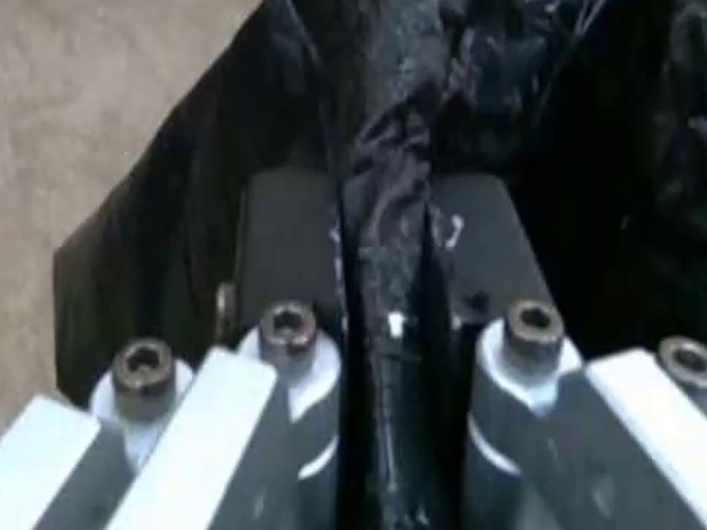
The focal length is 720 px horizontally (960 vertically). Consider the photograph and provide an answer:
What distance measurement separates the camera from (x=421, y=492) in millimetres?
98

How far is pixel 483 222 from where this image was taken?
110 millimetres

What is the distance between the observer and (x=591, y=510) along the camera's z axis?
0.08m

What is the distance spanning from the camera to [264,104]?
0.14 m

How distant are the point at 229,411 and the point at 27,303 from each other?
526mm

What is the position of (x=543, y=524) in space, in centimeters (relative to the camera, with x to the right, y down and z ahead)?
(2.3, 2.4, 9.3)

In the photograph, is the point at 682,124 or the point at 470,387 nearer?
the point at 470,387

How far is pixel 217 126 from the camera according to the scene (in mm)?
143

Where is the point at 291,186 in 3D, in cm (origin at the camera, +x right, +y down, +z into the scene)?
(-1.0, -0.9, 11.5)

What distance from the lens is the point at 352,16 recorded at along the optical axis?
5.05 inches

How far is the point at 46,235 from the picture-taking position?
1.939 ft

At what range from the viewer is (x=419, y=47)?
0.12 m

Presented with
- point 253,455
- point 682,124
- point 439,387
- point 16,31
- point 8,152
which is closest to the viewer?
point 253,455

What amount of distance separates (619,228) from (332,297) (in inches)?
5.87

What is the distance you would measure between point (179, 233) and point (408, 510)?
72mm

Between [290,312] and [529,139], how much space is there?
0.11 meters

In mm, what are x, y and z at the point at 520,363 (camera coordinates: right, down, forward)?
(20, 9, 89)

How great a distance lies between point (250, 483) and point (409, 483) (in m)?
0.03

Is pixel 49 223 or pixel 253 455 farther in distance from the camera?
pixel 49 223

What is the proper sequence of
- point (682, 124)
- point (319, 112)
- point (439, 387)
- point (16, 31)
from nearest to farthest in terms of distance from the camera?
1. point (439, 387)
2. point (319, 112)
3. point (682, 124)
4. point (16, 31)

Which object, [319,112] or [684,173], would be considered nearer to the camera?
[319,112]

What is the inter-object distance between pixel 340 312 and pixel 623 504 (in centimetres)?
3.8

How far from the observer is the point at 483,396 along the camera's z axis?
0.294 ft
